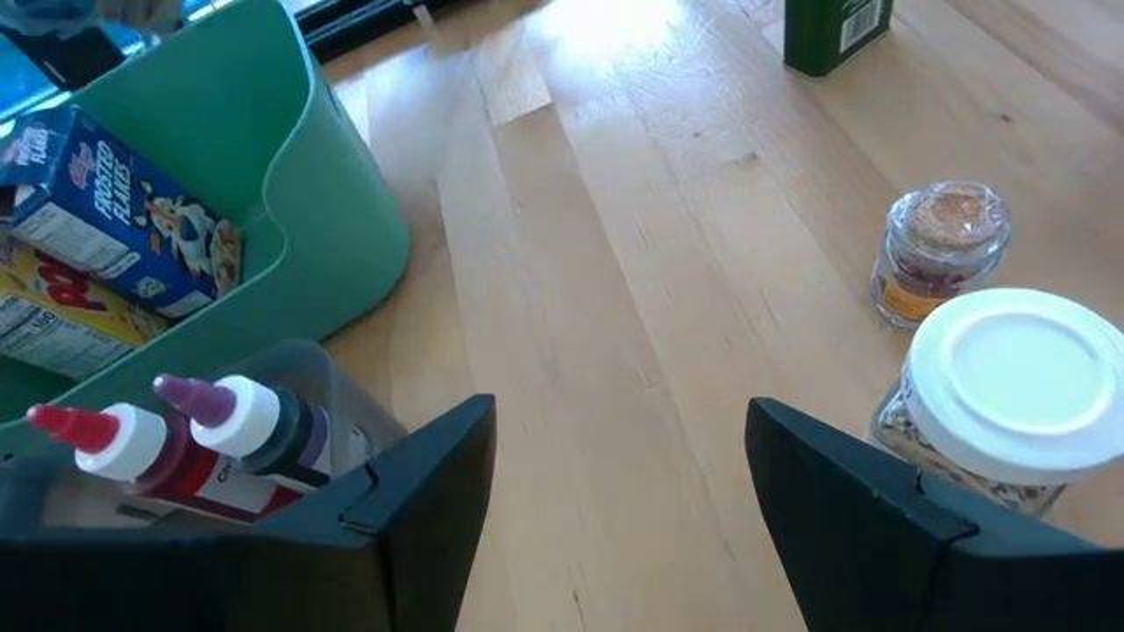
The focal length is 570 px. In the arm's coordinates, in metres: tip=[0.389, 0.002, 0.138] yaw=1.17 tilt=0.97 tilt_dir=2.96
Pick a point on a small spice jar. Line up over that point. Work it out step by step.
Small spice jar: pixel (945, 239)
Going straight down, the gripper lands at: (703, 563)
Offset right in the picture ≈ 0.104 m
Offset up in the picture ≈ 0.091 m
Picture right, in the arm's axes = (cos(yaw), sin(yaw)) = (cos(1.17), sin(1.17)) = (0.390, 0.921)
Picture up, in the arm's axes = (-sin(yaw), cos(yaw)) = (-0.921, 0.390)
Move = offset right · picture right + offset up · picture up = 0.104 · (0.390, 0.921) + 0.091 · (-0.921, 0.390) = (-0.043, 0.131) m
Target = tip + move = (0.389, 0.002) + (-0.043, 0.131) = (0.346, 0.133) m
Length of the move = √((-0.043)² + 0.131²) = 0.138 m
Lined up to begin with (within 0.02 m)? 0.138 ≥ 0.02, so no
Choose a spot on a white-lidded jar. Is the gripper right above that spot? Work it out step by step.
White-lidded jar: pixel (1001, 411)
Going straight down, the gripper lands at: (703, 563)
Offset right in the picture ≈ 0.077 m
Offset up in the picture ≈ 0.007 m
Picture right, in the arm's axes = (cos(yaw), sin(yaw)) = (cos(1.17), sin(1.17)) = (0.390, 0.921)
Picture up, in the arm's axes = (-sin(yaw), cos(yaw)) = (-0.921, 0.390)
Move = offset right · picture right + offset up · picture up = 0.077 · (0.390, 0.921) + 0.007 · (-0.921, 0.390) = (0.024, 0.074) m
Target = tip + move = (0.389, 0.002) + (0.024, 0.074) = (0.413, 0.076) m
Length of the move = √(0.024² + 0.074²) = 0.078 m
Lined up (within 0.02 m)? 0.078 ≥ 0.02, so no
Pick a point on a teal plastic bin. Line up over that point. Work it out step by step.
Teal plastic bin: pixel (220, 106)
Going straight down, the gripper lands at: (703, 563)
Offset right in the picture ≈ -0.267 m
Offset up in the picture ≈ 0.276 m
Picture right, in the arm's axes = (cos(yaw), sin(yaw)) = (cos(1.17), sin(1.17)) = (0.390, 0.921)
Picture up, in the arm's axes = (-sin(yaw), cos(yaw)) = (-0.921, 0.390)
Move = offset right · picture right + offset up · picture up = -0.267 · (0.390, 0.921) + 0.276 · (-0.921, 0.390) = (-0.358, -0.138) m
Target = tip + move = (0.389, 0.002) + (-0.358, -0.138) = (0.031, -0.136) m
Length of the move = √((-0.358)² + (-0.138)²) = 0.384 m
Lined up to begin with (within 0.02 m)? 0.384 ≥ 0.02, so no
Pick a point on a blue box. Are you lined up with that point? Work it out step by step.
Blue box: pixel (92, 204)
Going straight down, the gripper lands at: (703, 563)
Offset right in the picture ≈ -0.287 m
Offset up in the picture ≈ 0.172 m
Picture right, in the arm's axes = (cos(yaw), sin(yaw)) = (cos(1.17), sin(1.17)) = (0.390, 0.921)
Picture up, in the arm's axes = (-sin(yaw), cos(yaw)) = (-0.921, 0.390)
Move = offset right · picture right + offset up · picture up = -0.287 · (0.390, 0.921) + 0.172 · (-0.921, 0.390) = (-0.270, -0.197) m
Target = tip + move = (0.389, 0.002) + (-0.270, -0.197) = (0.119, -0.195) m
Length of the move = √((-0.270)² + (-0.197)²) = 0.334 m
Lined up (within 0.02 m)? 0.334 ≥ 0.02, so no
